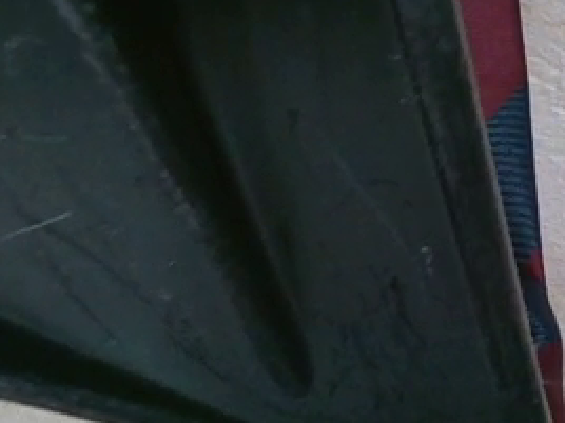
Point (382, 245) sits 8.2 centimeters from the camera.
Along the camera's viewing axis, point (405, 329) is 8.8 centimeters out.
Straight-line distance, point (114, 93) to point (382, 245): 2.5 centimeters.
From the lens, point (114, 93) is about 7.7 centimeters away.
Point (119, 421) has a depth from the camera of 9.4 centimeters.
